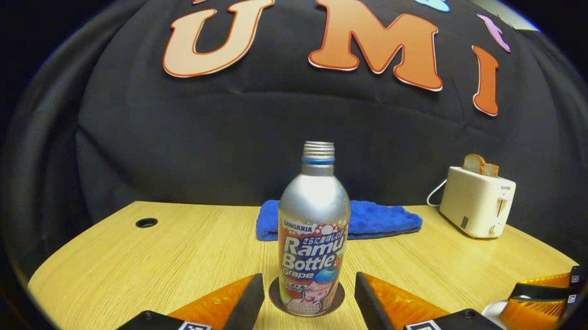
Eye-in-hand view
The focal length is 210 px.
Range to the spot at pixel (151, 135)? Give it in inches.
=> 17.4 inches
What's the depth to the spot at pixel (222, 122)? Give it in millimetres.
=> 456 millimetres
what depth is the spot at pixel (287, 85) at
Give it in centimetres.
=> 44.1 centimetres
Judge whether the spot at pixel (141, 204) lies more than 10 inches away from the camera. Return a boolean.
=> true
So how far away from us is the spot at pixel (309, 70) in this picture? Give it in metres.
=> 0.433 metres
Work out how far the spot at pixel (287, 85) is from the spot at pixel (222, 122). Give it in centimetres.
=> 17.8 centimetres
